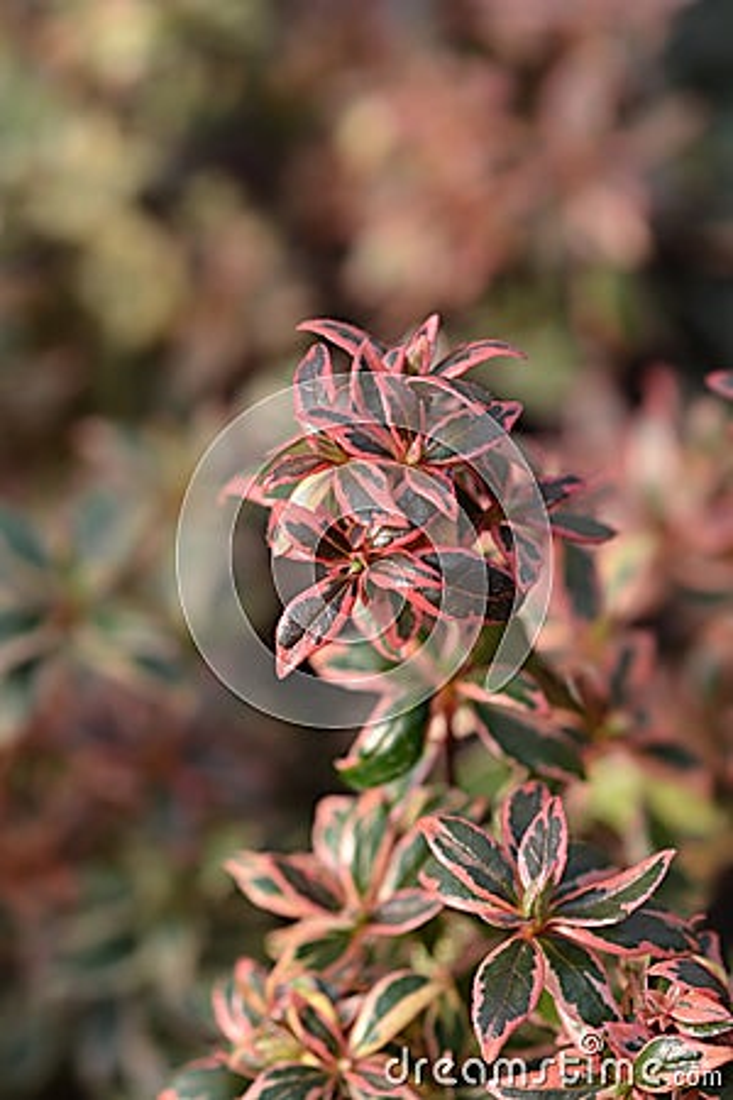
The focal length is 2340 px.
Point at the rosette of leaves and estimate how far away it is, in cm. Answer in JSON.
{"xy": [546, 913], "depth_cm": 44.1}
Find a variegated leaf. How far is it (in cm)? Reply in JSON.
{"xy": [636, 935], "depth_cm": 44.4}
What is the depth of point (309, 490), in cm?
44.0
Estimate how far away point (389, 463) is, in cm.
43.3
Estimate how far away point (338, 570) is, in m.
0.434
